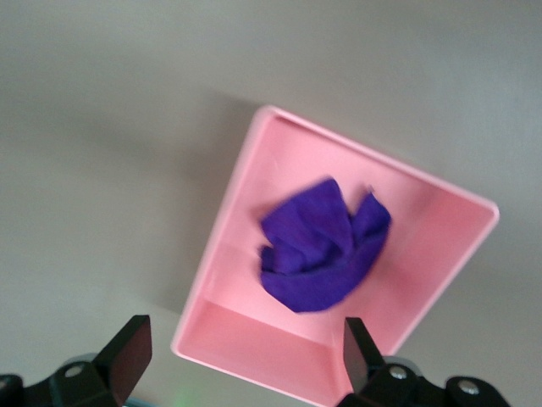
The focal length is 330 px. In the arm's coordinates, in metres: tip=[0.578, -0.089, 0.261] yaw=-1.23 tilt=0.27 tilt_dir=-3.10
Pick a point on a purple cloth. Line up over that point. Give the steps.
Purple cloth: at (324, 250)
Going straight down, the gripper lands at: (279, 174)
Offset right in the image ≈ 0.060 m
Offset up in the image ≈ -0.092 m
Image right, in the arm's axes = (cos(yaw), sin(yaw)) = (cos(-1.23), sin(-1.23)) = (0.334, -0.942)
Image up, in the arm's axes = (-sin(yaw), cos(yaw)) = (0.942, 0.334)
Move = offset right × image right + offset up × image up = 0.060 × (0.334, -0.942) + (-0.092) × (0.942, 0.334) = (-0.067, -0.087) m
New position = tip + move = (0.578, -0.089) + (-0.067, -0.087) = (0.511, -0.176) m
Length of the move = √((-0.067)² + (-0.087)²) = 0.110 m
Lined up to begin with (within 0.02 m)? 0.110 ≥ 0.02, so no
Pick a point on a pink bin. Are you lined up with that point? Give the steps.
Pink bin: at (235, 330)
Going straight down, the gripper lands at: (279, 174)
Offset right in the image ≈ -0.062 m
Offset up in the image ≈ -0.225 m
Image right, in the arm's axes = (cos(yaw), sin(yaw)) = (cos(-1.23), sin(-1.23)) = (0.334, -0.942)
Image up, in the arm's axes = (-sin(yaw), cos(yaw)) = (0.942, 0.334)
Move = offset right × image right + offset up × image up = -0.062 × (0.334, -0.942) + (-0.225) × (0.942, 0.334) = (-0.233, -0.017) m
New position = tip + move = (0.578, -0.089) + (-0.233, -0.017) = (0.345, -0.106) m
Length of the move = √((-0.233)² + (-0.017)²) = 0.234 m
Lined up (within 0.02 m)? 0.234 ≥ 0.02, so no
